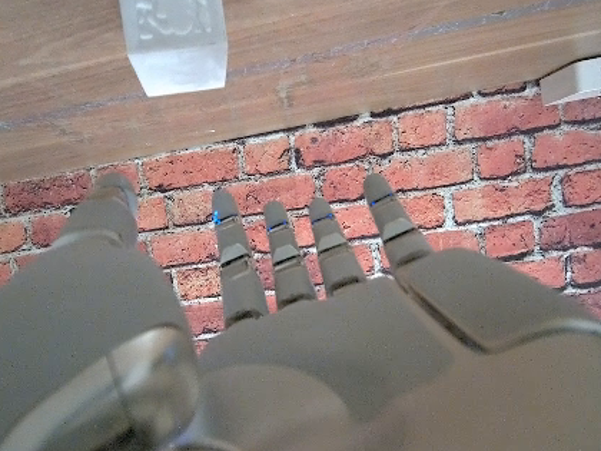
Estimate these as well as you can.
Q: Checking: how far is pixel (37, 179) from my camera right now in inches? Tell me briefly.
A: That's 22.5 in.
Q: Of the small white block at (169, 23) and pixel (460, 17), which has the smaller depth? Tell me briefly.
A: Should be the small white block at (169, 23).
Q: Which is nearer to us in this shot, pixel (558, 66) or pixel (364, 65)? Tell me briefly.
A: Pixel (364, 65) is closest.
